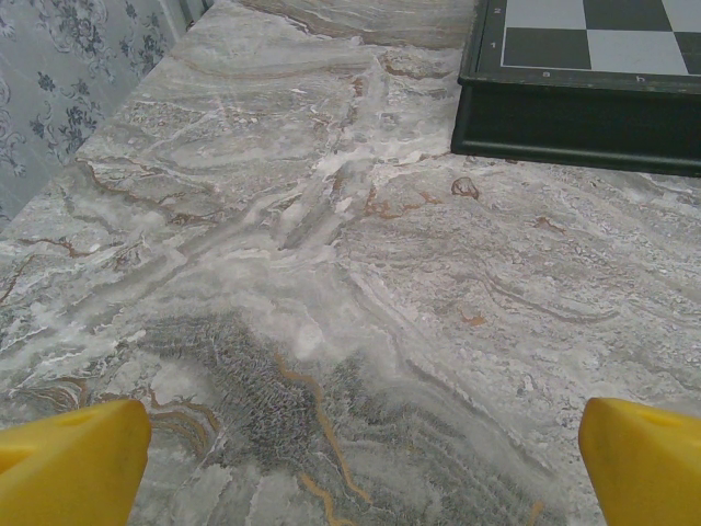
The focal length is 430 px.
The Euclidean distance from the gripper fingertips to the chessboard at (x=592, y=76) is seven inches.
